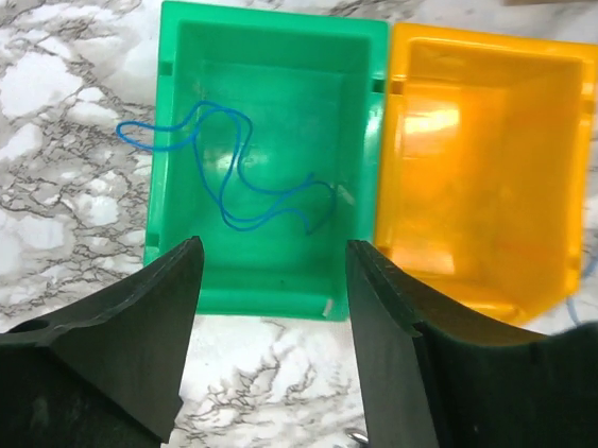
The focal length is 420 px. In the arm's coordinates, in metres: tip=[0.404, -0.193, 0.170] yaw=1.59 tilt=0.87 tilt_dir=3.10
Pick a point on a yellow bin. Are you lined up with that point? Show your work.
Yellow bin: pixel (491, 113)
Spot straight below the gripper: (270, 223)
Gap right in the image ≈ 0.161 m
Gap up in the image ≈ 0.080 m
Image right, in the arm's axes = (cos(yaw), sin(yaw)) = (cos(1.59), sin(1.59)) = (-0.019, 1.000)
Image up, in the arm's axes = (-sin(yaw), cos(yaw)) = (-1.000, -0.019)
Move = gap right × image right + gap up × image up = 0.161 × (-0.019, 1.000) + 0.080 × (-1.000, -0.019) = (-0.083, 0.159) m
Target = tip + move = (0.404, -0.193) + (-0.083, 0.159) = (0.321, -0.034) m
Length of the move = √((-0.083)² + 0.159²) = 0.179 m
Lined up (within 0.02 m)? 0.179 ≥ 0.02, so no
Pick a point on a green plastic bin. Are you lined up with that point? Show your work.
Green plastic bin: pixel (305, 75)
Spot straight below the gripper: (270, 223)
Gap right in the image ≈ 0.024 m
Gap up in the image ≈ 0.104 m
Image right, in the arm's axes = (cos(yaw), sin(yaw)) = (cos(1.59), sin(1.59)) = (-0.019, 1.000)
Image up, in the arm's axes = (-sin(yaw), cos(yaw)) = (-1.000, -0.019)
Move = gap right × image right + gap up × image up = 0.024 × (-0.019, 1.000) + 0.104 × (-1.000, -0.019) = (-0.104, 0.022) m
Target = tip + move = (0.404, -0.193) + (-0.104, 0.022) = (0.300, -0.171) m
Length of the move = √((-0.104)² + 0.022²) = 0.106 m
Lined up (within 0.02 m)? 0.106 ≥ 0.02, so no
